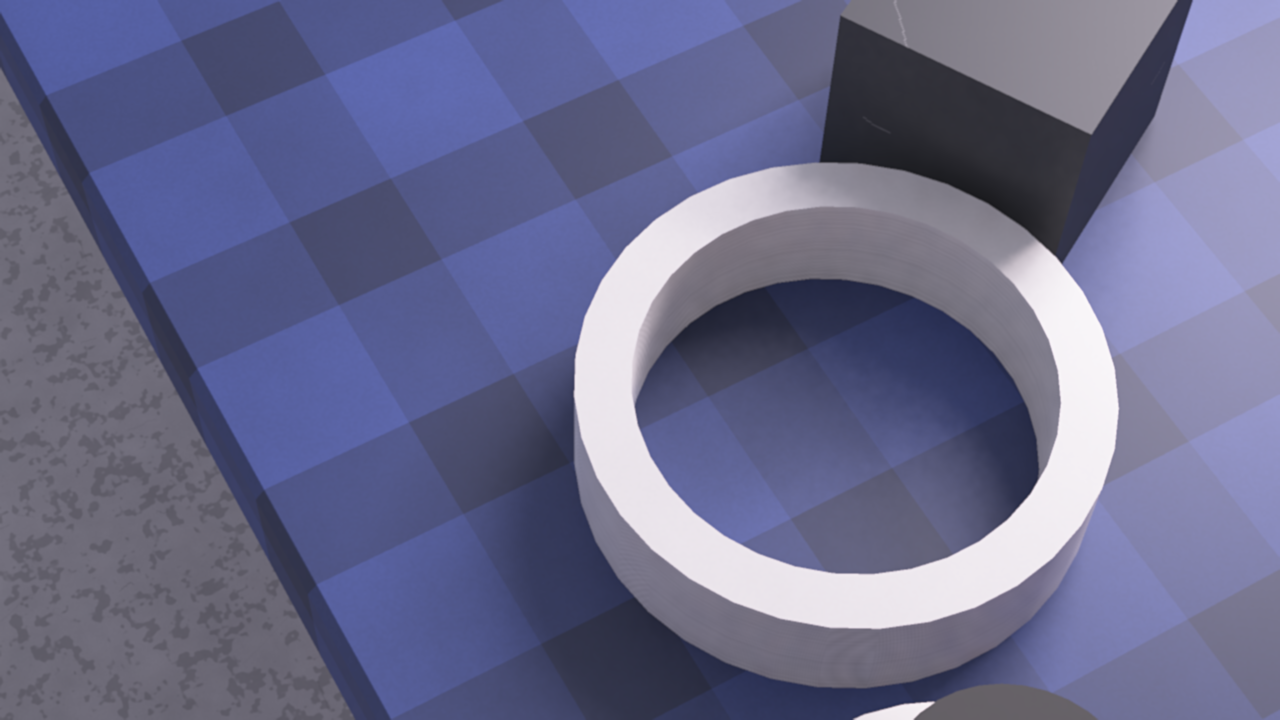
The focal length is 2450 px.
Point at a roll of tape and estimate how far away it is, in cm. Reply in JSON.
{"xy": [897, 253], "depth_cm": 46.1}
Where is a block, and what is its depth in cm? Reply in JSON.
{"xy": [1003, 98], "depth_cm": 43.5}
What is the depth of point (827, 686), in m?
0.427
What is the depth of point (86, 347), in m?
1.476
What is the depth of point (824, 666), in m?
0.420
